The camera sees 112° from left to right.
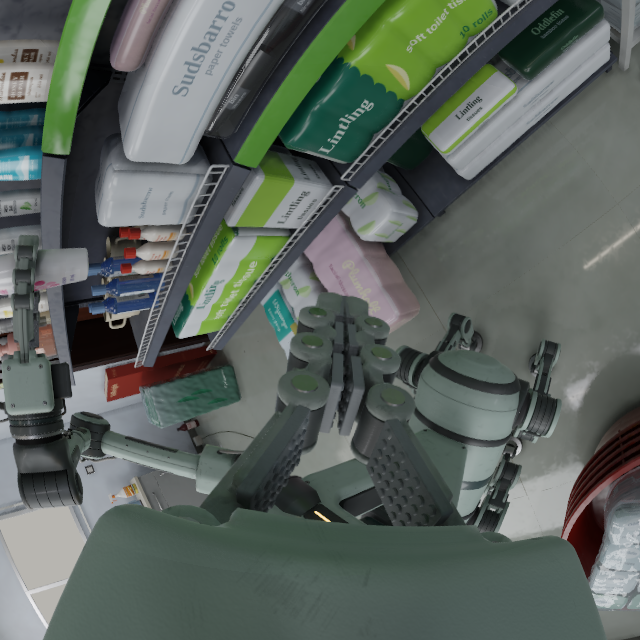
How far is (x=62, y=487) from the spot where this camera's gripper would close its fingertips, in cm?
31.6

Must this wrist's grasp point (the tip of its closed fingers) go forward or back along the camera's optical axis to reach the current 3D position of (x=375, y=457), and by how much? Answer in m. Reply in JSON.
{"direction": "back", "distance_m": 0.061}

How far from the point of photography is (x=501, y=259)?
1.001 meters

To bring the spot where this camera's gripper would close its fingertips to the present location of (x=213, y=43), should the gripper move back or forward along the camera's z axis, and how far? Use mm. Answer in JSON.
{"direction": "forward", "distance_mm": 134}

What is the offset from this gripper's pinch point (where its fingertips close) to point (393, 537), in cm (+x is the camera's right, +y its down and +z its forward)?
(0.3, 3.0, -10.6)

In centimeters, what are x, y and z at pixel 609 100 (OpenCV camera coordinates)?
(94.6, -71.7, 58.4)

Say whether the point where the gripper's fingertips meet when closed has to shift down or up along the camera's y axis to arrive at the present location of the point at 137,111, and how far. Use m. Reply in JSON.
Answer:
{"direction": "up", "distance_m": 0.285}

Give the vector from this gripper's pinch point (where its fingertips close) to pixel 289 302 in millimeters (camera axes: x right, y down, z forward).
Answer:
(-130, -74, 1143)

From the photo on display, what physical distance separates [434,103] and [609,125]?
2.361 feet

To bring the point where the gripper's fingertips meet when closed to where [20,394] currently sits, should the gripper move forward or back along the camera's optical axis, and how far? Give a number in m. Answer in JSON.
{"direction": "forward", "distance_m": 0.052}

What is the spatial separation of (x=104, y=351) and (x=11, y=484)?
1.926 metres

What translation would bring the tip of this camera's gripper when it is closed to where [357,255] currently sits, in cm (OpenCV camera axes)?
(11.4, -21.6, 89.9)

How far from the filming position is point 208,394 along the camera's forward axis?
7.067 ft

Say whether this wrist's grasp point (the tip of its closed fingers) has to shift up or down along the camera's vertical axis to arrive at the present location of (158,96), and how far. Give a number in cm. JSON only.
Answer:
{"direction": "up", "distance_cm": 29.3}

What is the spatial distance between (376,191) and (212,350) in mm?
1955

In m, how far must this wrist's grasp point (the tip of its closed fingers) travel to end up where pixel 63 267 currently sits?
0.300

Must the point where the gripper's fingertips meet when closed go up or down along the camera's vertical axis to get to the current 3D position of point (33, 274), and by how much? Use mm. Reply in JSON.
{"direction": "up", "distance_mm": 47}

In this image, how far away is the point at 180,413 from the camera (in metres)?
1.983

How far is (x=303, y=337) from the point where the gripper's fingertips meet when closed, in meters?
0.039

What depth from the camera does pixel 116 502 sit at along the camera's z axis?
2.329m
